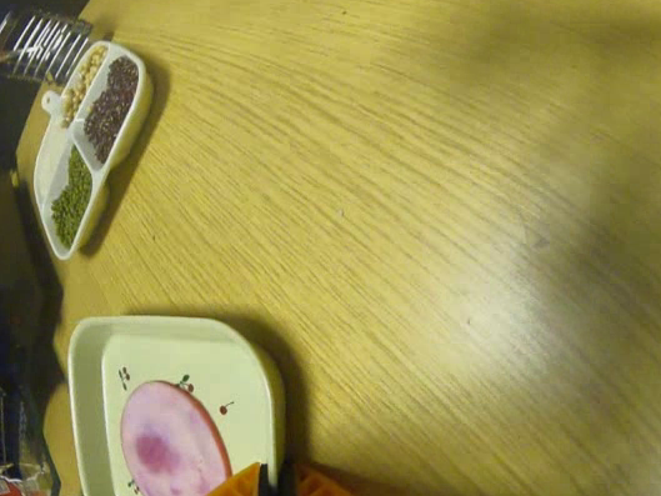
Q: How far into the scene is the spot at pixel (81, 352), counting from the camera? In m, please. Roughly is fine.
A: 0.20
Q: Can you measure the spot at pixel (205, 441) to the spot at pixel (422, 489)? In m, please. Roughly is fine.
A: 0.10
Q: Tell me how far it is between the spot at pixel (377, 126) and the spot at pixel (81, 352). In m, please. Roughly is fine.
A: 0.22
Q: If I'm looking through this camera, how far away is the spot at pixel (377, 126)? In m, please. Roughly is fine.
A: 0.14
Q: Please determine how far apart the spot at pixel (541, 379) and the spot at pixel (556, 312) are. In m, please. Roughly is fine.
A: 0.02
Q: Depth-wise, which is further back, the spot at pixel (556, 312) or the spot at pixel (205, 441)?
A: spot at pixel (205, 441)
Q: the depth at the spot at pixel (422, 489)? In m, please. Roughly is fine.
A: 0.11
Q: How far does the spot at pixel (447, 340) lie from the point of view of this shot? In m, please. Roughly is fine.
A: 0.12
